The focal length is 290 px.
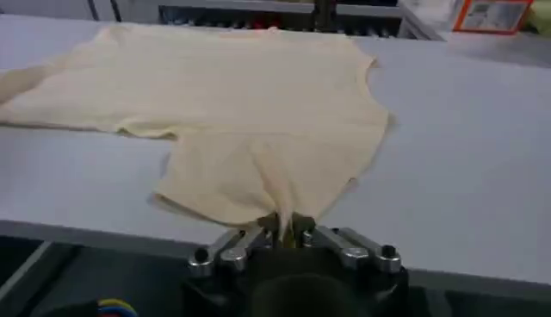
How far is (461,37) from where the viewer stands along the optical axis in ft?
2.101

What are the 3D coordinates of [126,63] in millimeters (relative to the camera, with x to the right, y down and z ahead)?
(-250, -165, 465)

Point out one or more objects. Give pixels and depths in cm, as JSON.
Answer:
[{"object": "shirt", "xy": [232, 95], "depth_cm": 39.8}]

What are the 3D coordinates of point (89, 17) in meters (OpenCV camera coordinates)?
(-1.376, -1.059, 2.043)

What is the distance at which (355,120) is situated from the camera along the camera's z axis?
0.360m

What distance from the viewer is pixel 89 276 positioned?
104.0 centimetres

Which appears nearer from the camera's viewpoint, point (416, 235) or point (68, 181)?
point (416, 235)

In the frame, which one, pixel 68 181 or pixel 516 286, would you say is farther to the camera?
pixel 68 181

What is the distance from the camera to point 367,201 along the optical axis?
0.260 metres

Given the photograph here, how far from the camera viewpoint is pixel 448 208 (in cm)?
25.6

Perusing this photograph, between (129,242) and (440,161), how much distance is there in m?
0.312

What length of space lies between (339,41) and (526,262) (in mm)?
492

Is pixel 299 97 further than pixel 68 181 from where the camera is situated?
Yes

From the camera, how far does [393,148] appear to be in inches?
12.59

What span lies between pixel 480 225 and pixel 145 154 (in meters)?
0.327

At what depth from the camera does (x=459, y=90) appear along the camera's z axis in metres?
0.433

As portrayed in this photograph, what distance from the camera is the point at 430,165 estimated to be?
11.80 inches

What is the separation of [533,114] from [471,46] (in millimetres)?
273
